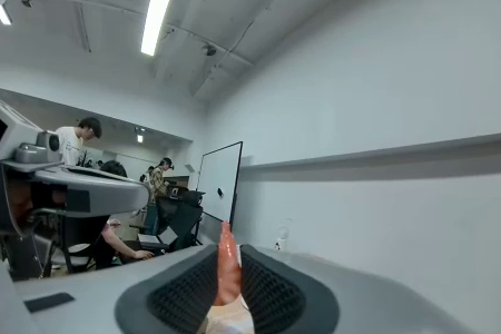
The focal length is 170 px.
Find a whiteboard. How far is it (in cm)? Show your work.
Location: (220, 165)
Opposite edges: (213, 216), (222, 149)
Apparent span = sqrt((222 - 213)^2 + (216 - 149)^2) = 68 px
Actual span: about 85.8 cm
Depth = focal length * actual span / apparent span = 170 * 85.8 / 68 = 214.5 cm
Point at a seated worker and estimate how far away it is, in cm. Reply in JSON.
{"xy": [111, 244], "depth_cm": 101.9}
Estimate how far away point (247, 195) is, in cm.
201.0
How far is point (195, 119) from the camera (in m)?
3.602
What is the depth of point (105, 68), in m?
2.711
